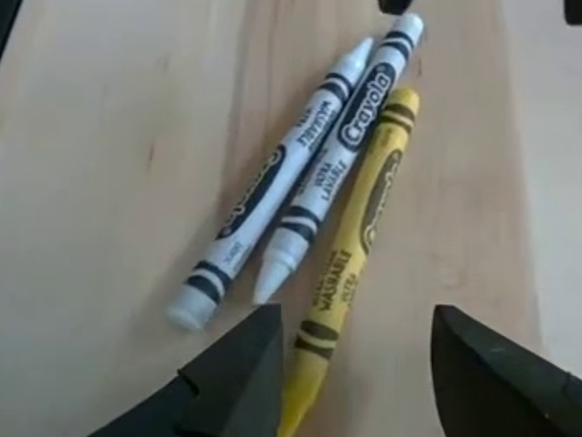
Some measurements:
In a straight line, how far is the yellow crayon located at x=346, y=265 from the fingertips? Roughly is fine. About 2 cm straight-line.
